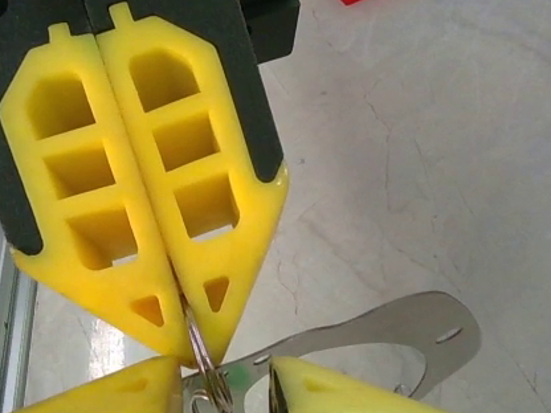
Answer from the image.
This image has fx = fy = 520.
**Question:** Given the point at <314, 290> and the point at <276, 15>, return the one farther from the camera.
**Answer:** The farther one is the point at <314, 290>.

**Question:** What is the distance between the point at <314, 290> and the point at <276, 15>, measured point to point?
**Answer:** Around 0.183 m, point to point.

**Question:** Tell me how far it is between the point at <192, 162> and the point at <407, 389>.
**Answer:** Approximately 0.208 m.

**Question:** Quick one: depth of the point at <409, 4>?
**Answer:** 0.408 m from the camera.

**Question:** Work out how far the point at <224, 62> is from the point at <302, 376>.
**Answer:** It comes to 0.054 m.

